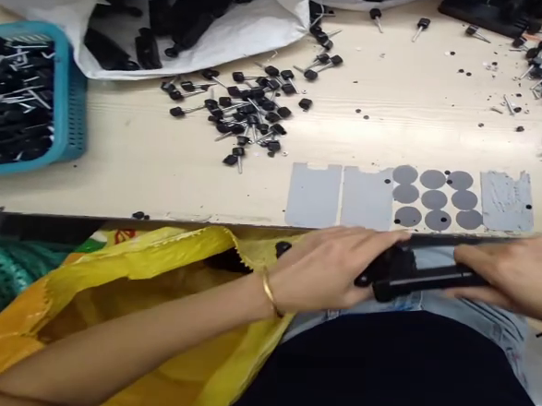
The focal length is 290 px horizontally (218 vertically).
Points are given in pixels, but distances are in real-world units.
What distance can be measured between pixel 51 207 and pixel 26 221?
44.8 cm

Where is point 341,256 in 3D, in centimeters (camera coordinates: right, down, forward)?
(5.8, 5.7, 24.4)

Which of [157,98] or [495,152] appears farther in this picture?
[157,98]

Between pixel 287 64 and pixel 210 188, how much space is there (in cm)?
25.0

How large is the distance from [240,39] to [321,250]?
0.37m

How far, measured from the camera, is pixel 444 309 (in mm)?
324

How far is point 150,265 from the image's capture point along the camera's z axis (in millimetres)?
442

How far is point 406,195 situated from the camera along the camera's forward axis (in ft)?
1.14

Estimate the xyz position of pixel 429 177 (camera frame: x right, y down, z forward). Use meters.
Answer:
(0.203, -0.039, 0.337)

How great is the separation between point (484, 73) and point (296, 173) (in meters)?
0.32

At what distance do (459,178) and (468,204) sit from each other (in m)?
0.05

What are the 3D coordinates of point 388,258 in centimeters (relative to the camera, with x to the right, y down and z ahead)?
(10.1, 6.4, 24.9)

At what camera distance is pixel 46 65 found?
42.1 cm

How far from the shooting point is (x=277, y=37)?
1.185ft

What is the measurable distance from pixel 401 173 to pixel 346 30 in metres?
0.29

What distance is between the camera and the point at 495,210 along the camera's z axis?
1.036ft

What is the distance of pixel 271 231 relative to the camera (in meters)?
0.48

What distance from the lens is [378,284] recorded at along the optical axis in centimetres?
24.0

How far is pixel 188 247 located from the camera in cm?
45.2
